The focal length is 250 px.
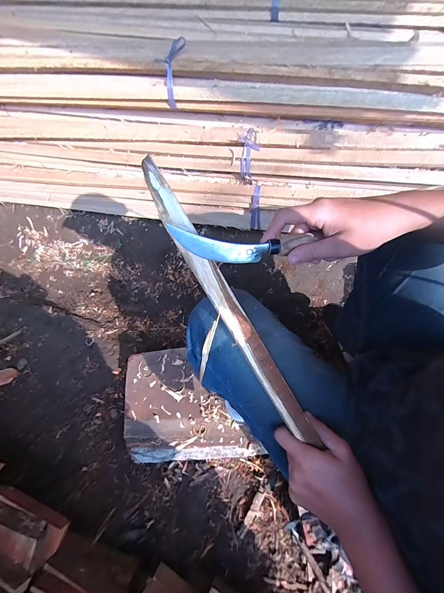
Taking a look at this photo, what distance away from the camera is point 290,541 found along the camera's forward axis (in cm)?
68.5

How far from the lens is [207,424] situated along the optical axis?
28.38 inches

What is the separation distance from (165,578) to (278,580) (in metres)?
0.30

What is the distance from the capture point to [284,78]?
0.64 meters

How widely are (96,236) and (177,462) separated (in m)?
0.93

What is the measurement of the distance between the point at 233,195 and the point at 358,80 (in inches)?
15.84

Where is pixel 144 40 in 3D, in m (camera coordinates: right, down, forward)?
(-0.221, -0.724, 0.712)

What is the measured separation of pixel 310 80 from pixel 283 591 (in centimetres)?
129.3

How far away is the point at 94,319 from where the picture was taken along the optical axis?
1018mm

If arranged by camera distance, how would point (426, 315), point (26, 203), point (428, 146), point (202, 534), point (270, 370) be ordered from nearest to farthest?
point (270, 370), point (426, 315), point (428, 146), point (202, 534), point (26, 203)

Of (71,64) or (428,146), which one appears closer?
(428,146)

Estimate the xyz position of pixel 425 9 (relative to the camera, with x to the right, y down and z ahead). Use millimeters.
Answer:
(501, -702, 616)

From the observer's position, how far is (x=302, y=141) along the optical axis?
69.2 centimetres

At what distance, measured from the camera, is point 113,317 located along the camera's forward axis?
3.401ft

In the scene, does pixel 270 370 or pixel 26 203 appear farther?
pixel 26 203

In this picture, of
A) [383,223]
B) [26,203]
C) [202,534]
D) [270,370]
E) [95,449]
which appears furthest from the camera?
[26,203]

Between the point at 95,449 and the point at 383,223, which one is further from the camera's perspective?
the point at 95,449

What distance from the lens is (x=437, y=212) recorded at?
24.3 centimetres

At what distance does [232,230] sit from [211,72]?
0.46 m

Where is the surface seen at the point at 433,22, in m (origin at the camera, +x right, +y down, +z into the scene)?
(0.526, -0.681, 0.624)

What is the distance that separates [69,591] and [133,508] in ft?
0.82

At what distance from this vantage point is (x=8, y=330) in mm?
969

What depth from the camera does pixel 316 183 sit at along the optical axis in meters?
0.74
